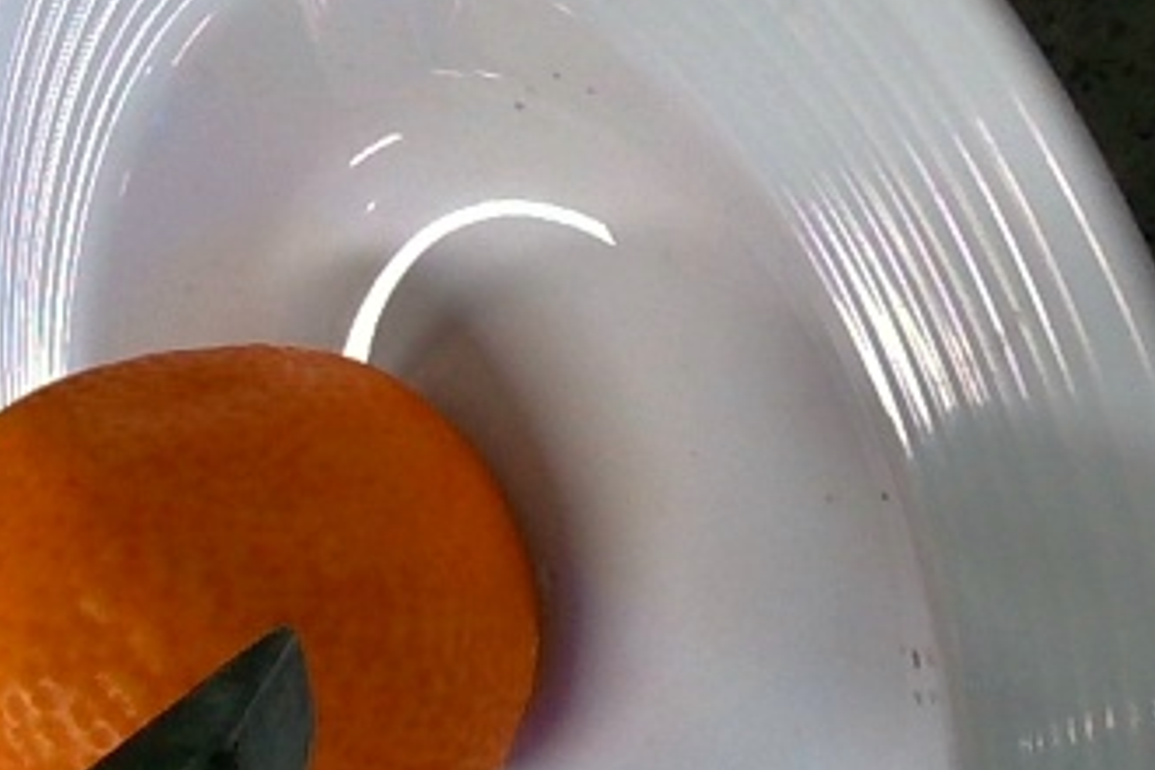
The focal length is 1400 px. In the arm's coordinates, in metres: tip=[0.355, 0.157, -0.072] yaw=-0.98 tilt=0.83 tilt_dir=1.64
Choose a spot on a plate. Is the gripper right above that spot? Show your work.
Plate: at (985, 407)
Where the gripper would land: (959, 620)
Gap right in the image ≈ 0.002 m
Gap up in the image ≈ 0.018 m
Image right, in the arm's axes = (cos(yaw), sin(yaw)) = (cos(-0.98), sin(-0.98)) = (0.557, -0.830)
Image up, in the arm's axes = (-sin(yaw), cos(yaw)) = (0.830, 0.557)
Move = gap right × image right + gap up × image up = 0.002 × (0.557, -0.830) + 0.018 × (0.830, 0.557) = (0.016, 0.008) m
Goal = tip + move = (0.355, 0.157) + (0.016, 0.008) = (0.371, 0.165) m
Length of the move = √(0.016² + 0.008²) = 0.018 m
Lined up (within 0.02 m)? 0.018 < 0.02, so yes
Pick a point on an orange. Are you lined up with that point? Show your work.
Orange: at (218, 586)
Where the gripper would land: (959, 620)
Gap right in the image ≈ -0.075 m
Gap up in the image ≈ -0.009 m, after correcting for the viewing angle (in raw pixels, the point is above the landing spot)
Image right, in the arm's axes = (cos(yaw), sin(yaw)) = (cos(-0.98), sin(-0.98)) = (0.557, -0.830)
Image up, in the arm's axes = (-sin(yaw), cos(yaw)) = (0.830, 0.557)
Move = gap right × image right + gap up × image up = -0.075 × (0.557, -0.830) + (-0.009) × (0.830, 0.557) = (-0.049, 0.057) m
Goal = tip + move = (0.355, 0.157) + (-0.049, 0.057) = (0.306, 0.214) m
Length of the move = √((-0.049)² + 0.057²) = 0.075 m
Lined up (within 0.02 m)? 0.075 ≥ 0.02, so no
